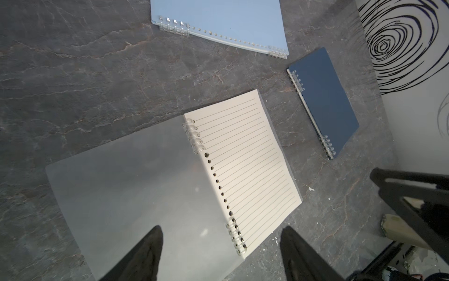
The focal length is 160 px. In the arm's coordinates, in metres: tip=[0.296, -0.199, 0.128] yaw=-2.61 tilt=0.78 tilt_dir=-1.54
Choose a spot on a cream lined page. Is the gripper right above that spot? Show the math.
Cream lined page: pixel (255, 187)
Spot straight below the gripper: (182, 200)
Gap right in the image ≈ 0.115 m
Gap up in the image ≈ 0.011 m
Image right, in the arm's axes = (cos(yaw), sin(yaw)) = (cos(-2.61), sin(-2.61)) = (-0.862, -0.507)
Image up, in the arm's axes = (-sin(yaw), cos(yaw)) = (0.507, -0.862)
Move = gap right × image right + gap up × image up = 0.115 × (-0.862, -0.507) + 0.011 × (0.507, -0.862) = (-0.094, -0.068) m
Goal = tip + move = (0.296, -0.199) + (-0.094, -0.068) = (0.202, -0.267) m
Distance to move = √((-0.094)² + (-0.068)²) = 0.116 m
Lined up (within 0.02 m)? 0.116 ≥ 0.02, so no
